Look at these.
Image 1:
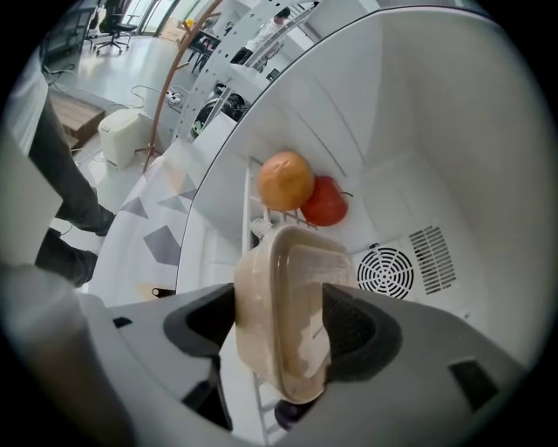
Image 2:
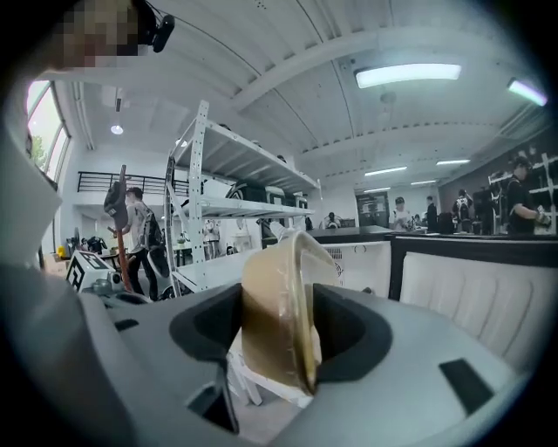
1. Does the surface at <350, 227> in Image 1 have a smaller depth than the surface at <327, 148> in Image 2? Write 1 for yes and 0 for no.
1
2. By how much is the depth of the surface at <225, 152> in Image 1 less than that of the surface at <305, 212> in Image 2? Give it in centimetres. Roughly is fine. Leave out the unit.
128
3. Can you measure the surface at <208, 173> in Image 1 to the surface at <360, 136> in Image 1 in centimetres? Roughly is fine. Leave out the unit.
24
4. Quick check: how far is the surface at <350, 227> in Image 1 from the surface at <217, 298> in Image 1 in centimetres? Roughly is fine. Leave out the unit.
21
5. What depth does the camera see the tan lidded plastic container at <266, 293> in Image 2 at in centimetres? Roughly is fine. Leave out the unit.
7
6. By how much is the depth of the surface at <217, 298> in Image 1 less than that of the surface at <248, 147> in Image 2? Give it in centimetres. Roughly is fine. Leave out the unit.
76
